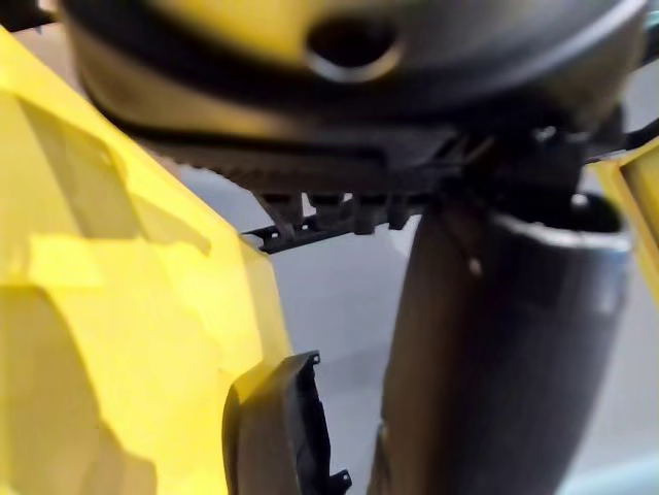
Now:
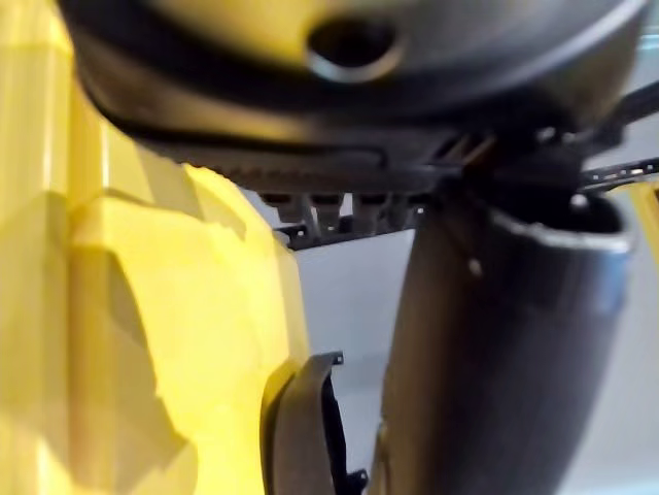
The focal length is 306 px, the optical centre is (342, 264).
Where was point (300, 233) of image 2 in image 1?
[274, 235]
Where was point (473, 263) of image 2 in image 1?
on the gripper
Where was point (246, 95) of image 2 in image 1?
on the gripper
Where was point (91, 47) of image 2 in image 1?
on the gripper
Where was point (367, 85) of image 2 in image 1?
on the gripper
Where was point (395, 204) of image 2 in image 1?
on the gripper
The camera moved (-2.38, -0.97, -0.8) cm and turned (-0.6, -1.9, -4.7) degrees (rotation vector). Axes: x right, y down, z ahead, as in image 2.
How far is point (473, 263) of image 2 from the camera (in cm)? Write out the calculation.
Match in image 1: it moves with the camera, so can't triangulate
Depth by eye ~ 4.8 cm
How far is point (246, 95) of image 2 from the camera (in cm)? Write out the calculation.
Match in image 1: it moves with the camera, so can't triangulate
Depth by eye ~ 4.2 cm
